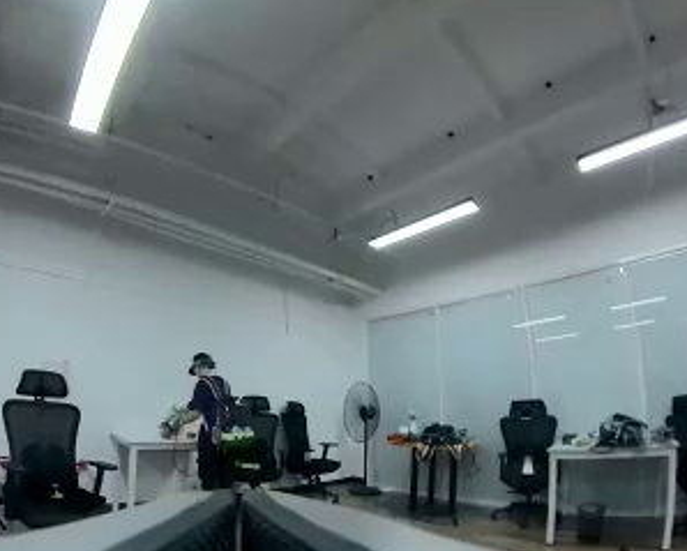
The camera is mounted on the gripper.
- Which is further into the scene, the spot at pixel (x=303, y=35) or the spot at pixel (x=399, y=305)?
- The spot at pixel (x=399, y=305)
- I'm trying to figure out how much farther back the spot at pixel (x=533, y=374) is than the spot at pixel (x=187, y=459). Any idea? Use centimetres. Round it.
- Around 74 centimeters
- How far back from the lens is the spot at pixel (x=533, y=167)? Use centimetres. Round it.
- Around 409 centimeters
- Estimate how far the spot at pixel (x=432, y=167) lies from the spot at pixel (x=533, y=374) in the physical scene. Use centimetres. Round it.
- Around 243 centimeters
